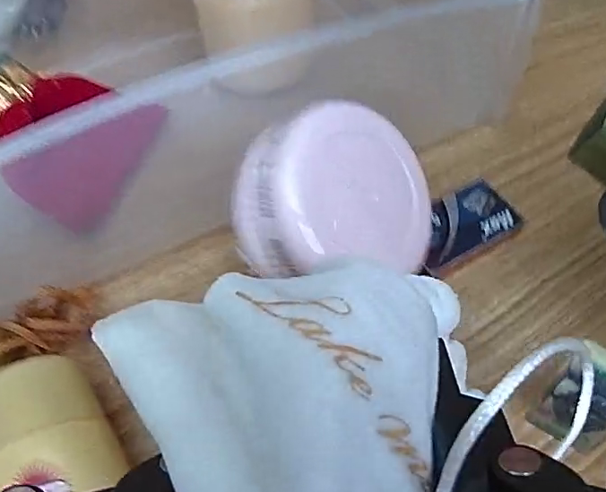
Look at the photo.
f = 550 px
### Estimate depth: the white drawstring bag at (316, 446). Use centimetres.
7.3

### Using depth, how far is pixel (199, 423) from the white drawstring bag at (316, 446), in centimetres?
1.7

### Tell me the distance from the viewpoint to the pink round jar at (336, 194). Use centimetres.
14.7

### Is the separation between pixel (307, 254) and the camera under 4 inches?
No

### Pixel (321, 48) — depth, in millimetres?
159

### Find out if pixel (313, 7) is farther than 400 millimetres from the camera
No

